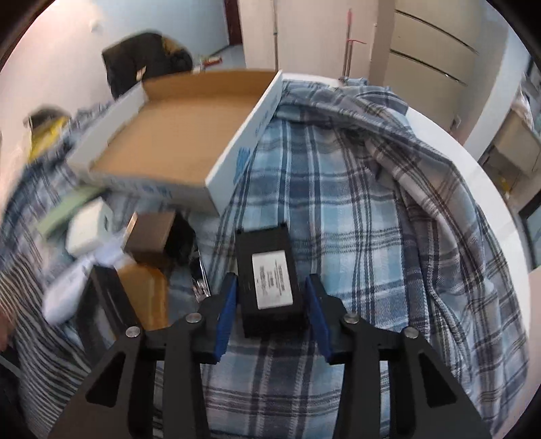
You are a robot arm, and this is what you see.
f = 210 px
Question: Depth from the camera, the box at (179, 139) as reference: is the black power adapter closer or farther?
Answer: closer

Question: To bring the plaid shirt at (382, 217) to the box at (179, 139), is the motion to the right or to the left in the image?
Answer: left

Question: the spot where the black power adapter at (271, 301) is: what camera-relative move (left/right, up/down, forward/back) gets the plaid shirt at (382, 217) there?
Answer: 8.8 centimetres to the left; 4.6 centimetres down; 4.4 centimetres back

